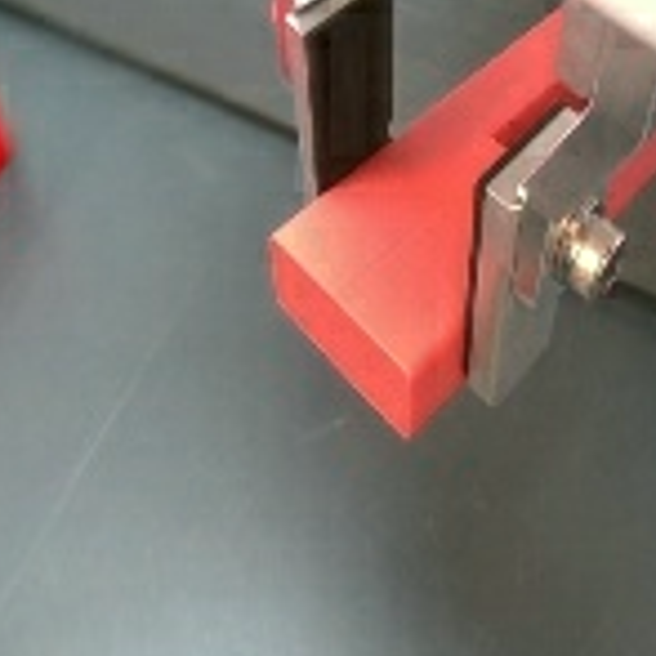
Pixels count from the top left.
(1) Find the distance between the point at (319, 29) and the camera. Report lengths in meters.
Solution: 0.129 meters, roughly.
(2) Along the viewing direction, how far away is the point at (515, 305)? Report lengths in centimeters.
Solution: Looks like 11.6 centimeters.
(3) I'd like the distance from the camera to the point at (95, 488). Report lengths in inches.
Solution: Close to 9.7 inches.
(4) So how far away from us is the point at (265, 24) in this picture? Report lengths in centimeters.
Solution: 31.8 centimeters or so.
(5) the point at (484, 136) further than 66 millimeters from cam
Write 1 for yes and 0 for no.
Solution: 1
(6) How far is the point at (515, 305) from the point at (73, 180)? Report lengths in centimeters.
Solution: The distance is about 25.5 centimeters.
